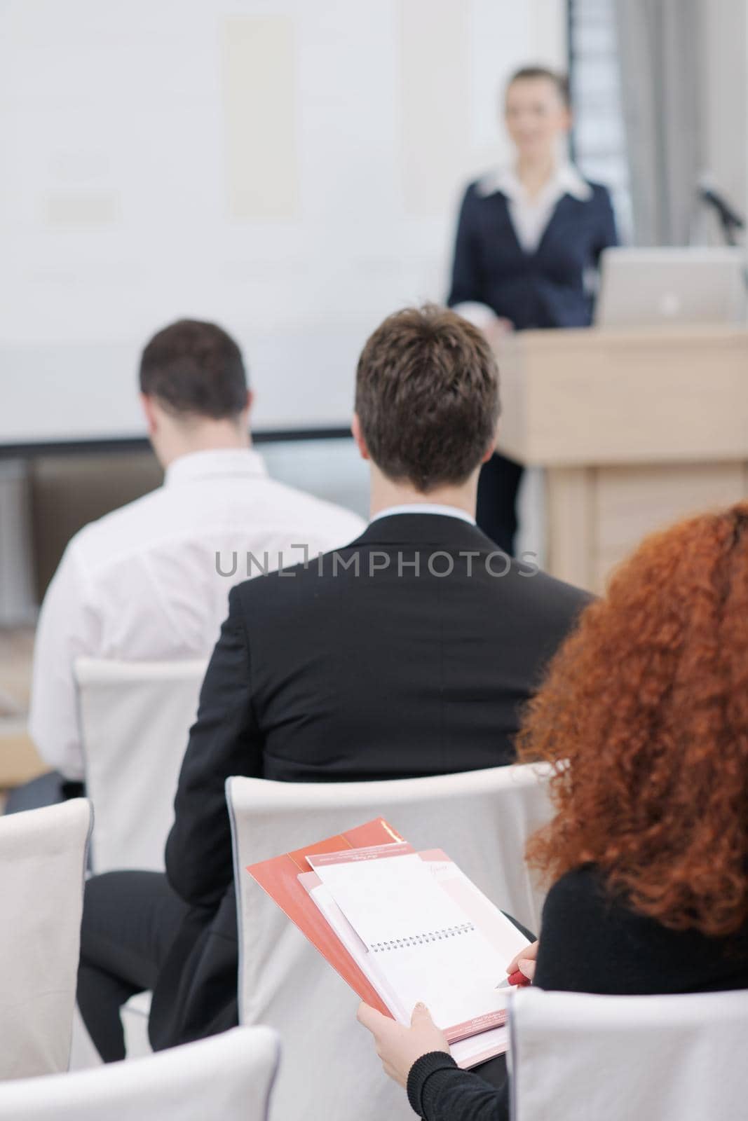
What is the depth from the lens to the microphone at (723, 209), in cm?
562.4
